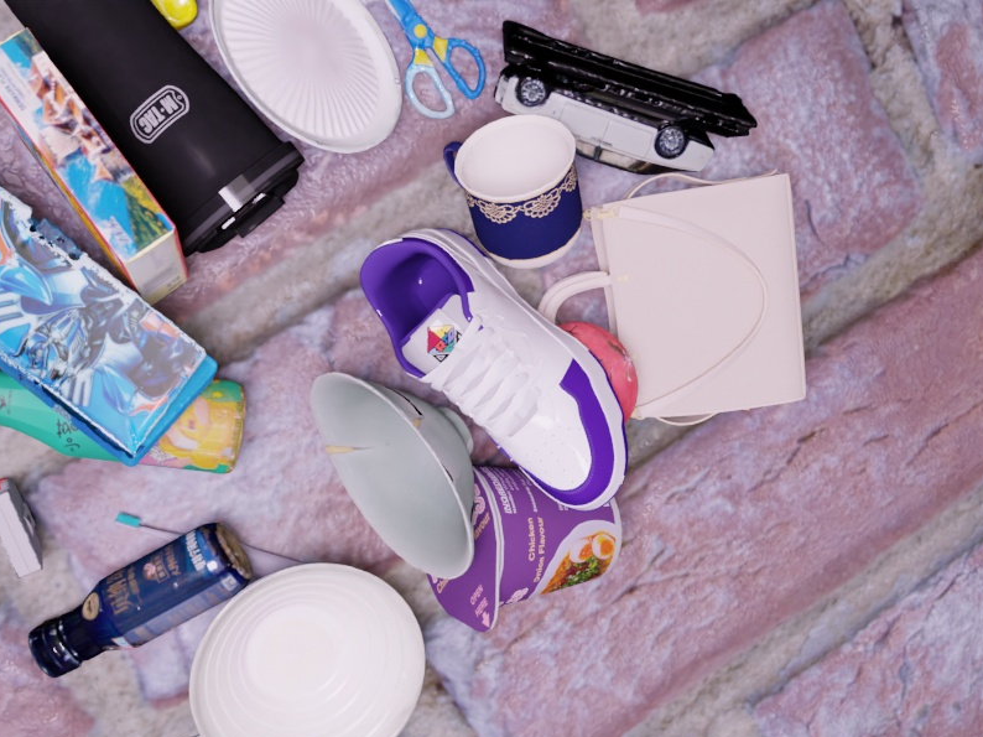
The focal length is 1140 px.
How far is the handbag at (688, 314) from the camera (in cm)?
89.0
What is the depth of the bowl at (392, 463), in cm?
80.5
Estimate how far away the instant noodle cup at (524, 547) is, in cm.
86.7
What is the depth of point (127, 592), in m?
0.780
